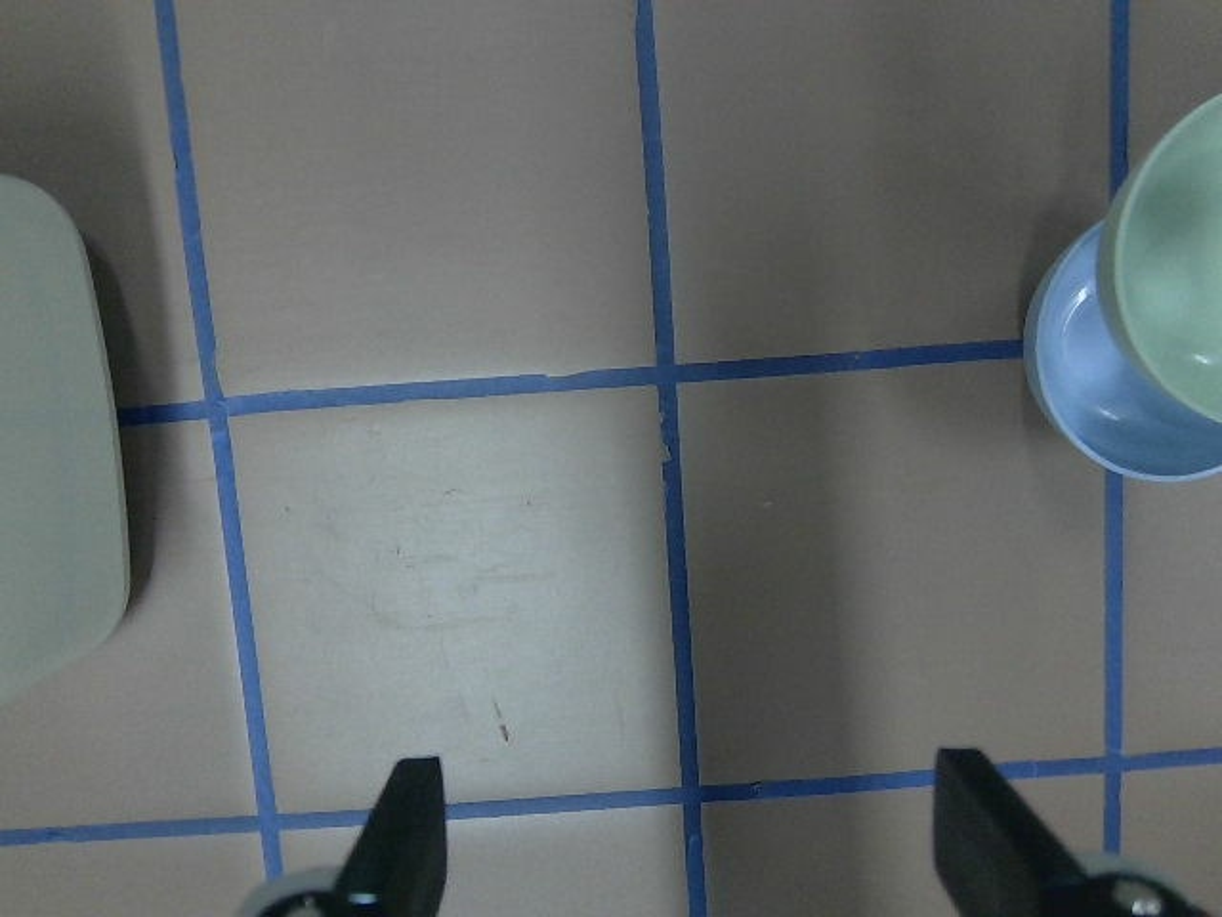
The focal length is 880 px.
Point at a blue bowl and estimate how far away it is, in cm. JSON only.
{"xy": [1093, 392], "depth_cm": 44.9}
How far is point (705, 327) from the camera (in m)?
0.46
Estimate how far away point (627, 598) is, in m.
0.49
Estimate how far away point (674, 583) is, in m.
0.48
